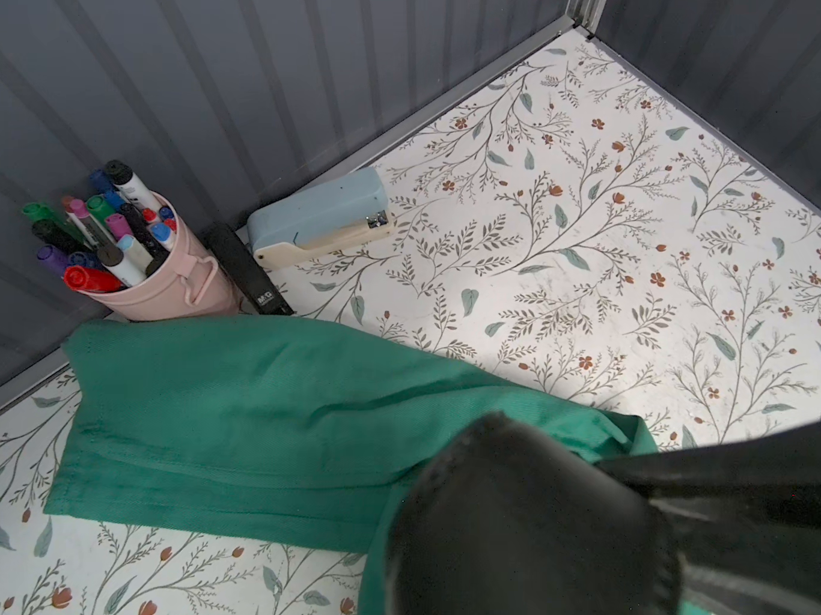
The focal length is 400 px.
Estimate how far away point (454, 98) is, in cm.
53.6
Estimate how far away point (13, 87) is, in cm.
27.3
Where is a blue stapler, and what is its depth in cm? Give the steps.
Position in the image: (333, 216)
Endpoints: (250, 243), (386, 198)
Span in the image = √((386 - 250)² + (243 - 198)²) = 143 px
Physical span ≈ 14.2 cm
Depth = focal length × physical span / span in the image = 400 × 14.2 / 143 = 39.7 cm
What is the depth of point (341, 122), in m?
0.473
